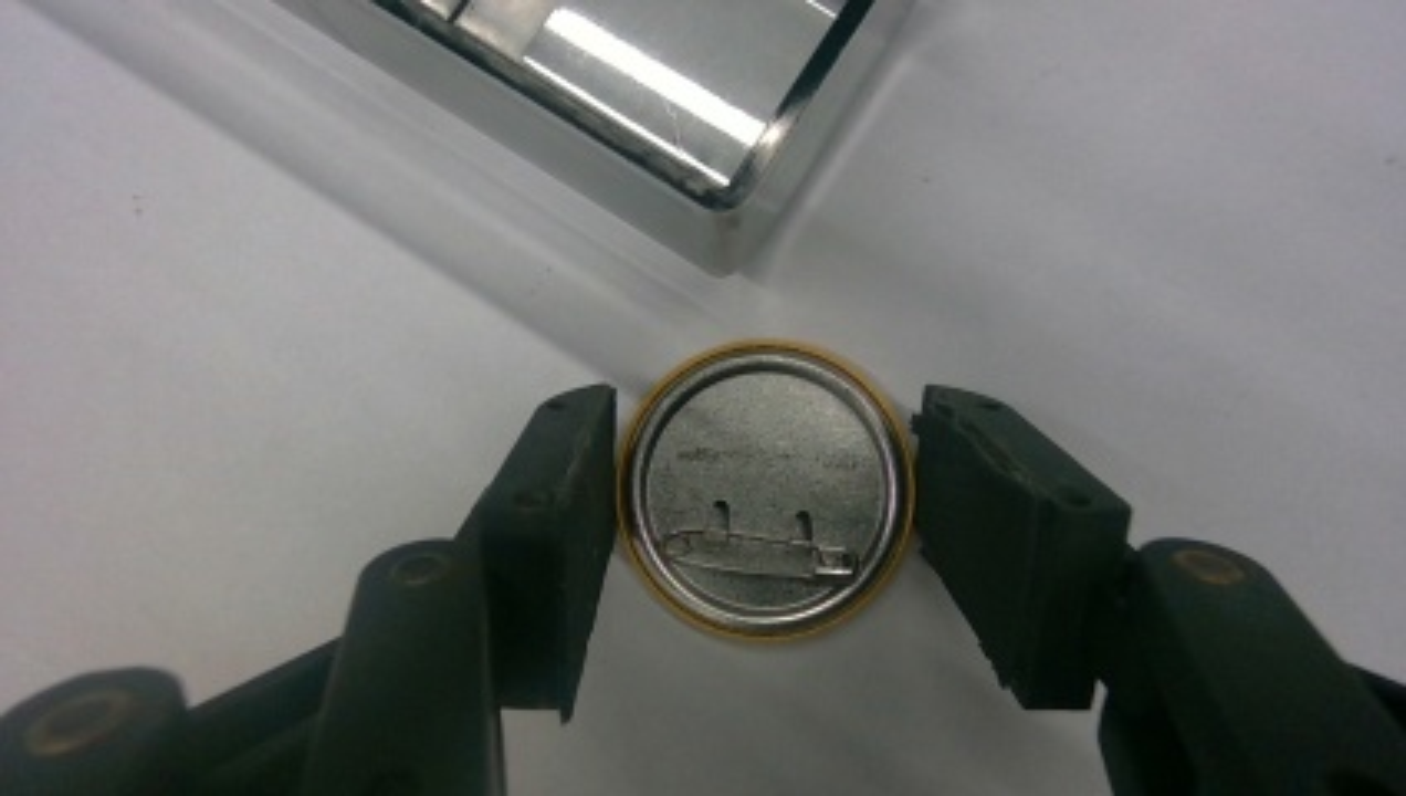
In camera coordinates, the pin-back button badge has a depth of 90 mm.
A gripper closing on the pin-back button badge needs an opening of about 37 mm.
